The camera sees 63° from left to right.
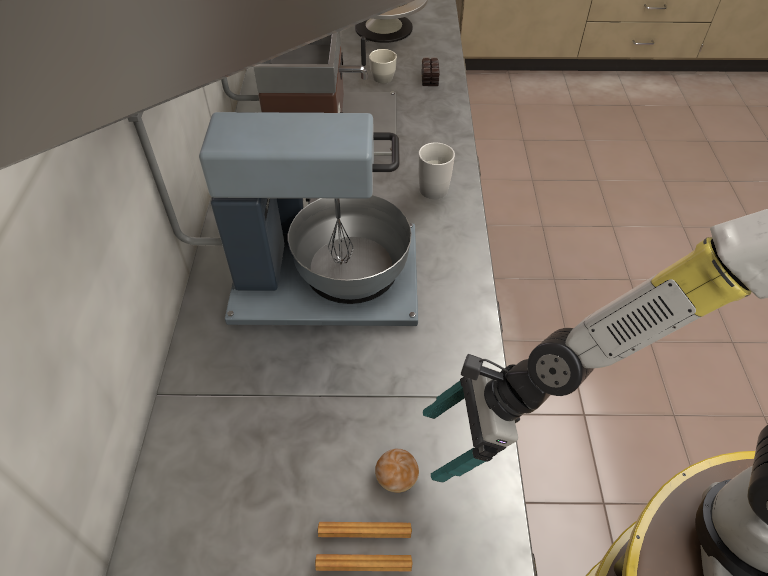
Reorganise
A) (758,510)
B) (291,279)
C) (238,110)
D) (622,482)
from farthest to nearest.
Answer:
1. (622,482)
2. (238,110)
3. (291,279)
4. (758,510)

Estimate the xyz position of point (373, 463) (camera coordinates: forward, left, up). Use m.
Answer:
(1.074, 0.018, -0.303)

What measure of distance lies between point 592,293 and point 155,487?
1887 millimetres

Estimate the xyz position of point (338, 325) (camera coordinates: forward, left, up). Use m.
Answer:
(1.262, 0.092, -0.076)

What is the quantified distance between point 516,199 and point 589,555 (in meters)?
1.55

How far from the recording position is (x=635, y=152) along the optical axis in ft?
9.96

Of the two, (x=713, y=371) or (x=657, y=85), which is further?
(x=657, y=85)

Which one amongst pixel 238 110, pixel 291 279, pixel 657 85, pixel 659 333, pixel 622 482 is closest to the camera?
pixel 659 333

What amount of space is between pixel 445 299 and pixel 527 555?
0.53 metres

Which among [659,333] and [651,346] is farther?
[651,346]

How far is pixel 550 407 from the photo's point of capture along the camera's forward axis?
2.13 meters

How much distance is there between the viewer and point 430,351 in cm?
122.4

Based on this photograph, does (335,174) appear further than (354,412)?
No

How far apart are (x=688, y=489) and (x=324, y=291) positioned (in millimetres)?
728

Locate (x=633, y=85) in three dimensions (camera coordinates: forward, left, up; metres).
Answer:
(3.413, -1.369, 1.111)

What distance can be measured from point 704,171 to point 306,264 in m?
2.39

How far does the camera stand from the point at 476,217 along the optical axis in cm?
146.9

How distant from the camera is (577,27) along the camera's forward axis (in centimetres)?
324.0

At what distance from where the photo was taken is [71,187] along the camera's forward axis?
85.2 cm

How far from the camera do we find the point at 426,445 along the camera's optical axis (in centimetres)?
109.6

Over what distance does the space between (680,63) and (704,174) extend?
90.7 centimetres

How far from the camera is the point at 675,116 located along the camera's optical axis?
3.23m

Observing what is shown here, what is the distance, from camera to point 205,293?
131.9 centimetres
